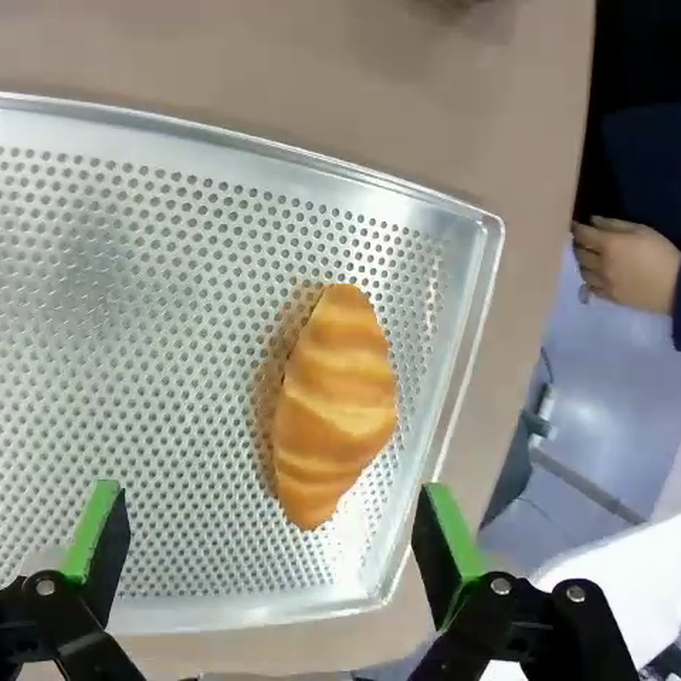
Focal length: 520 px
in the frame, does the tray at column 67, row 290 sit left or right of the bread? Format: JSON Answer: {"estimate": "left"}
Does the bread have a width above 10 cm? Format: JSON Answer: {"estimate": false}
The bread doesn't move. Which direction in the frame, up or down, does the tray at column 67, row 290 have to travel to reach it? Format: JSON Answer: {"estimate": "down"}
